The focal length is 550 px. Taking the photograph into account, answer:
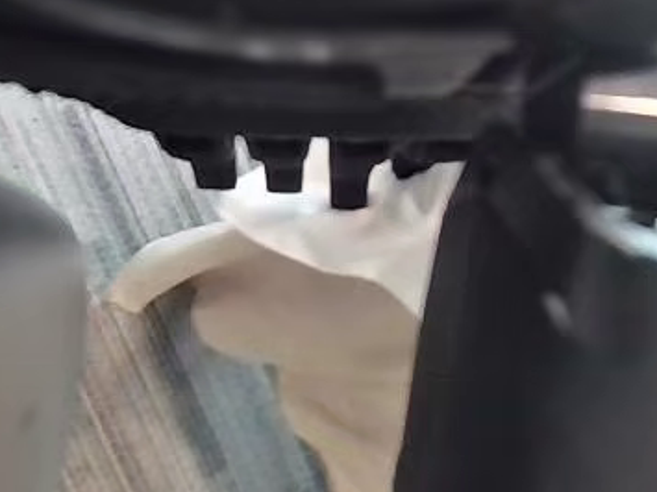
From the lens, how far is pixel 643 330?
0.159ft

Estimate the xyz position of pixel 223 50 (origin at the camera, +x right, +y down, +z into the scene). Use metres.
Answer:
(-0.012, -0.021, 0.059)

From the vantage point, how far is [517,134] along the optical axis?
6.2cm

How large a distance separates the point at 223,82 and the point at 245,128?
14 mm

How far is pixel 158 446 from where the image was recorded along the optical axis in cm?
65.1

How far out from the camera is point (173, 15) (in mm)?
55

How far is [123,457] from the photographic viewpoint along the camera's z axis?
25.04 inches

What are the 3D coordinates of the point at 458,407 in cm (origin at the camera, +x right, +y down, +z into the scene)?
(1.4, 1.8, 6.1)

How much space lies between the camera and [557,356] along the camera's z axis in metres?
0.05

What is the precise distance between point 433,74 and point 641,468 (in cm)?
4.3

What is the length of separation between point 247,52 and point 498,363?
0.138ft

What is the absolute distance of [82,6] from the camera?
2.18 inches

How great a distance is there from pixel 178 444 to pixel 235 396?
84 millimetres

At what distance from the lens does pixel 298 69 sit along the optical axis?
0.06 metres

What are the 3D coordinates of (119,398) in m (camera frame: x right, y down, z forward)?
(-0.239, 0.173, 0.634)

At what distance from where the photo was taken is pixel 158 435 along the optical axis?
0.65 metres

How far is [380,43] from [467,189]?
0.064 feet

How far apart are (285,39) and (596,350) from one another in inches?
1.68
